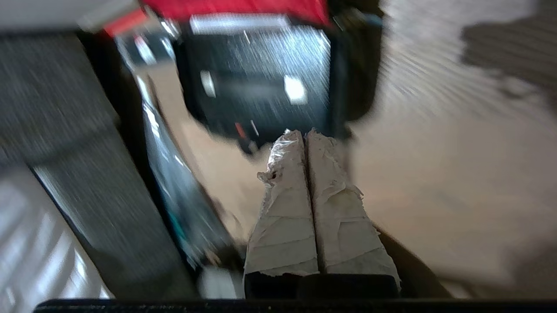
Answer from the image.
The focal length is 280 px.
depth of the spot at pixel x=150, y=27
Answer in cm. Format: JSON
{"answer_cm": 69.6}
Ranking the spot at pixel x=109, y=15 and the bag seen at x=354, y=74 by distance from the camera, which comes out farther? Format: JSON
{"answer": "spot at pixel x=109, y=15"}
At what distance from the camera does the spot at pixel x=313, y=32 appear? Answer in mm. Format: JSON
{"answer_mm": 371}
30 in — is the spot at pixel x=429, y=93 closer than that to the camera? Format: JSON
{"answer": true}
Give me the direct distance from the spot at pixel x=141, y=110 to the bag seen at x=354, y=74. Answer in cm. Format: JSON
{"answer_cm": 64.2}
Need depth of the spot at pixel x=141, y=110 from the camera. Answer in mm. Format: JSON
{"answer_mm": 798}
